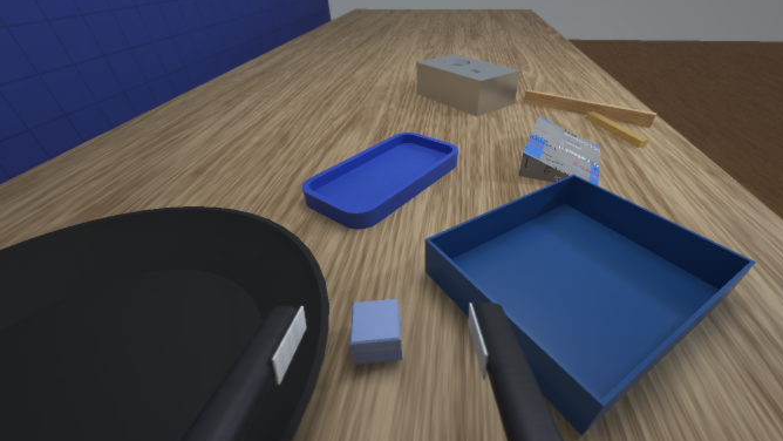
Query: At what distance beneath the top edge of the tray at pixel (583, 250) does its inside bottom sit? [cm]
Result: 2.9 cm.
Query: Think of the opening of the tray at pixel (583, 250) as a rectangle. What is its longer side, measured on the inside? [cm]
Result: 15.0 cm.
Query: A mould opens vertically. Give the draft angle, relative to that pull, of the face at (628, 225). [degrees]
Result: 0 degrees.
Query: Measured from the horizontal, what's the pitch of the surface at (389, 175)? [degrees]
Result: 0 degrees.
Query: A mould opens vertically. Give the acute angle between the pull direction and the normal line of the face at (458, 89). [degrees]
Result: 90 degrees.
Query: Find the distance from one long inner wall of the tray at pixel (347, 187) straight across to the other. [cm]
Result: 7.2 cm.
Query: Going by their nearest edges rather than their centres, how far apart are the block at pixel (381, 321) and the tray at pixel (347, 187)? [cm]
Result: 9.7 cm.
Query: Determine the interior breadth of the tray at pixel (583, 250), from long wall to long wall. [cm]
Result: 12.8 cm.
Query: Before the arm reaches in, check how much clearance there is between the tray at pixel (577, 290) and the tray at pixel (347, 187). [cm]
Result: 7.0 cm.
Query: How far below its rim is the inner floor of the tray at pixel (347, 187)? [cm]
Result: 1.1 cm.
